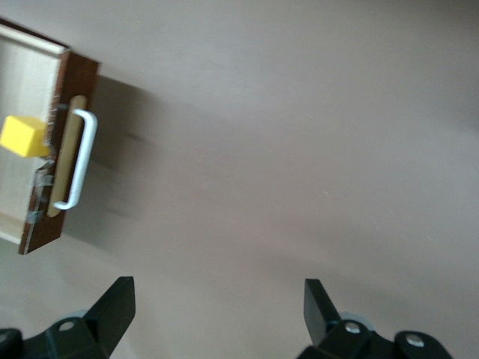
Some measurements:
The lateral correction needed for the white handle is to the left.
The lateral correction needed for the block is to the left.
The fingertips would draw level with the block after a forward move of 0.296 m.
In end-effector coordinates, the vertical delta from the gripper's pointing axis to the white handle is 0.124 m up.
